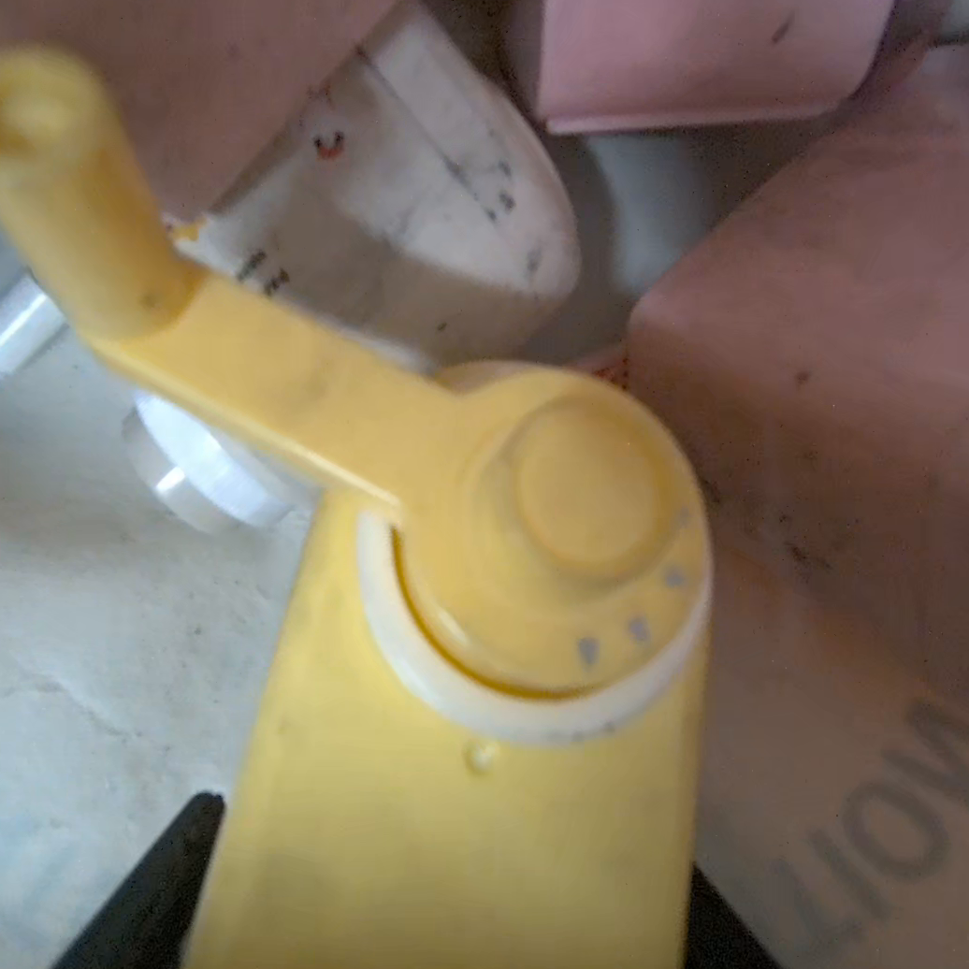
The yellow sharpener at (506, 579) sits 5.9 cm from the gripper's fingertips.
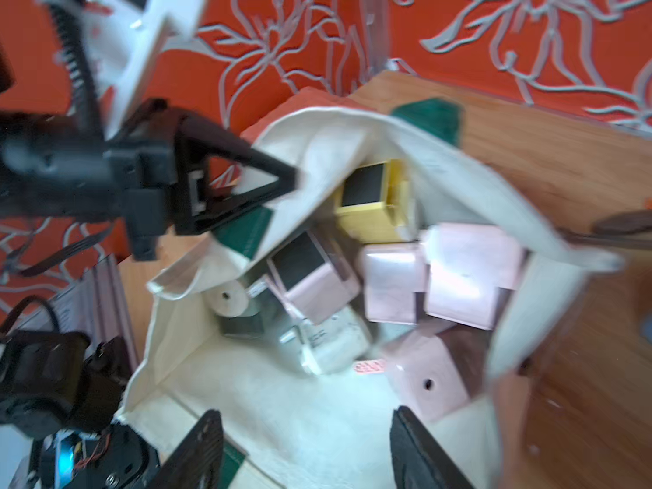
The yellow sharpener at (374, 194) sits 20.8 cm from the gripper's fingertips.
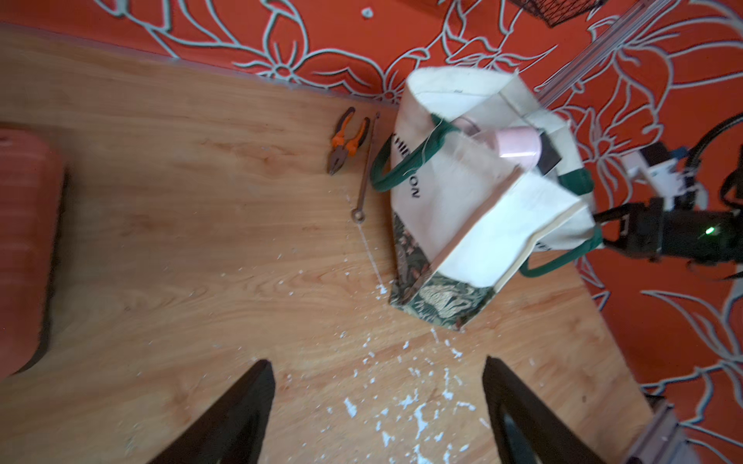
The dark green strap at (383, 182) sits 24.5 cm from the gripper's fingertips.
